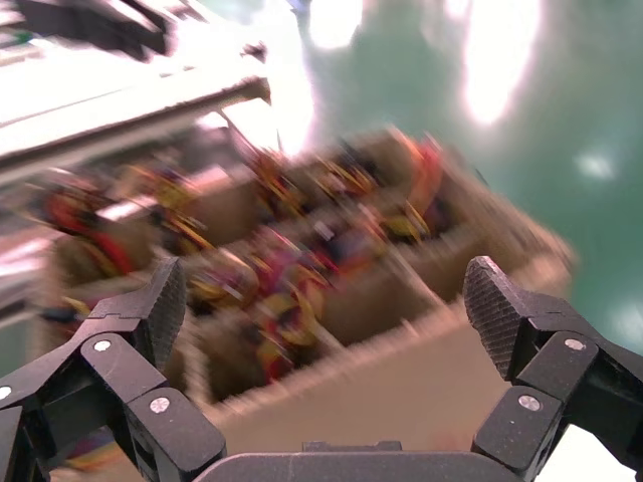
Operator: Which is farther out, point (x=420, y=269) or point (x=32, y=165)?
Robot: point (x=32, y=165)
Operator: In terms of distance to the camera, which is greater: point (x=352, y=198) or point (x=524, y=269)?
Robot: point (x=352, y=198)
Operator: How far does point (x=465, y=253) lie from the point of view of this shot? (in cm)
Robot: 39.8
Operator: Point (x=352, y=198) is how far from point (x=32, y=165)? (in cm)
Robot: 88.9
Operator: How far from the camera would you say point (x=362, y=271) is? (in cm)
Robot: 37.4
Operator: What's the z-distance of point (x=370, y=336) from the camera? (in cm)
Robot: 41.5
